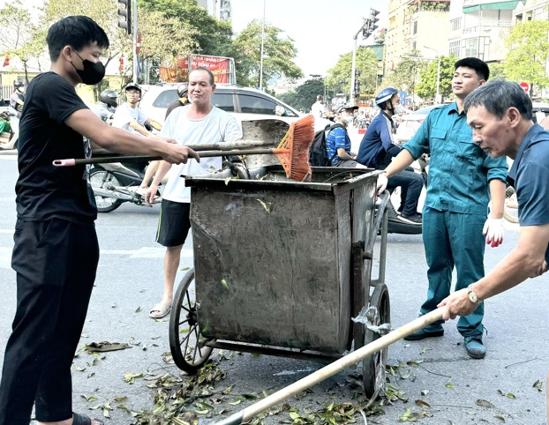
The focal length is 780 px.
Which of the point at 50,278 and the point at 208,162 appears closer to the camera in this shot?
the point at 50,278

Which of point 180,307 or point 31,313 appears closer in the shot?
point 31,313

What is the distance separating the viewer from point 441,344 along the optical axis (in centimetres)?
541

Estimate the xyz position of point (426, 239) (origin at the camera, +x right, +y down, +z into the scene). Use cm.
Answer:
(105, 18, 534)

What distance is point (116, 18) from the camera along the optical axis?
45.3 meters

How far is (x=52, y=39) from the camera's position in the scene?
11.4 feet

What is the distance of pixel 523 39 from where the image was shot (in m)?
60.6

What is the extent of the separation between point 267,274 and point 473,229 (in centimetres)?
169

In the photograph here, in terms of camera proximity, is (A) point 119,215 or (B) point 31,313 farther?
(A) point 119,215

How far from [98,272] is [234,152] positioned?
13.0 ft

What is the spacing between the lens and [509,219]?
452 inches

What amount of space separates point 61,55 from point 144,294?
11.6 ft

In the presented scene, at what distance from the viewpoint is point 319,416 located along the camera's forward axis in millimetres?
4041

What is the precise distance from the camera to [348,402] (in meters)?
4.23

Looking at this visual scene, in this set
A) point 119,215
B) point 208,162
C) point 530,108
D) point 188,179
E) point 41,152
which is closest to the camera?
point 530,108

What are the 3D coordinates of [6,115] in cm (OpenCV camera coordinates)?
(-790, -288, 2321)

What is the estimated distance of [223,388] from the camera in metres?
4.46

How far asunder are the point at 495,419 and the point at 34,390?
231cm

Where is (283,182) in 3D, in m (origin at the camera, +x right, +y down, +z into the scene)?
(0.05, -0.15, 3.88)

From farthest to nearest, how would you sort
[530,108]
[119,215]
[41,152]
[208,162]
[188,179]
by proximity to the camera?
[119,215] → [208,162] → [188,179] → [41,152] → [530,108]

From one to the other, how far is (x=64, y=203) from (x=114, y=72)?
186 feet

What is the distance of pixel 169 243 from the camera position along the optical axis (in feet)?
18.9

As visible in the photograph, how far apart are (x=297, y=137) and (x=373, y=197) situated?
779mm
